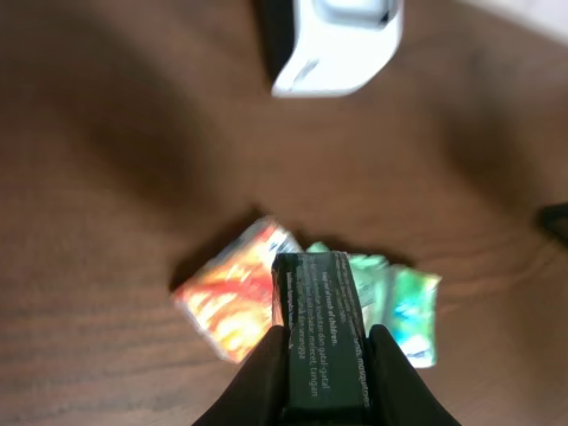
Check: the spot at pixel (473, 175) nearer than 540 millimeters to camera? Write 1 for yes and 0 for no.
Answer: 1
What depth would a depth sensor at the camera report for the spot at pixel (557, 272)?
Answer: 470 millimeters
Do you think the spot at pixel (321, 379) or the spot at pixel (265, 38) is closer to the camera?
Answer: the spot at pixel (321, 379)
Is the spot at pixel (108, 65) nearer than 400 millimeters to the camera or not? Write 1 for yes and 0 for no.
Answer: 1
